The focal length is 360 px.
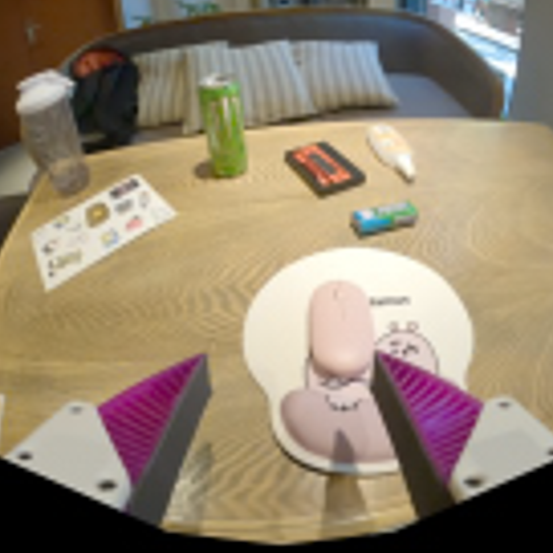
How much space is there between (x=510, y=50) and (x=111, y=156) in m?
1.776

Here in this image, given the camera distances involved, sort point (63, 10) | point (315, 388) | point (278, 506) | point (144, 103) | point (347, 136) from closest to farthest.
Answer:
point (278, 506)
point (315, 388)
point (347, 136)
point (144, 103)
point (63, 10)

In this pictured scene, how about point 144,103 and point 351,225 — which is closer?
point 351,225

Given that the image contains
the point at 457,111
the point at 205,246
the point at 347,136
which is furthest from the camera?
the point at 457,111

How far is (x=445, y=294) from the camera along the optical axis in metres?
0.351

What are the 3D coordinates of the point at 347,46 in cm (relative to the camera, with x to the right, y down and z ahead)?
(28.8, -90.8, 119.0)

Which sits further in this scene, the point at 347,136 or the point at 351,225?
the point at 347,136

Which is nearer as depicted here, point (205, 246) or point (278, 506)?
point (278, 506)

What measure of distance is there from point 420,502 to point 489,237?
41.6 centimetres

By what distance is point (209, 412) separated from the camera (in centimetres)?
29.4

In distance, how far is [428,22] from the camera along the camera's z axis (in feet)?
3.751

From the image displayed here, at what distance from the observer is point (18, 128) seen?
2459 millimetres

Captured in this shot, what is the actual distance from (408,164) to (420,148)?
9.7 cm

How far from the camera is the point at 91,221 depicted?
0.474 metres

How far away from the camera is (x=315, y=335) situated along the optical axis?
1.044ft

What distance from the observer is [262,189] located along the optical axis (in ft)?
1.633

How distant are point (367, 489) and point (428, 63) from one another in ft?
5.120

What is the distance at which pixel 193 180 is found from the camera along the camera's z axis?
0.523 metres

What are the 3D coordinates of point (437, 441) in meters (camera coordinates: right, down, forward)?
(0.045, 0.049, 0.086)

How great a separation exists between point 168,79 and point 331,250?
3.818 feet

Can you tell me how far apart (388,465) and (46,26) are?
3.405 m

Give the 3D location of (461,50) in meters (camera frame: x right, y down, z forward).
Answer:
(0.733, -0.850, 1.039)

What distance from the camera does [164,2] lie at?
2035 millimetres
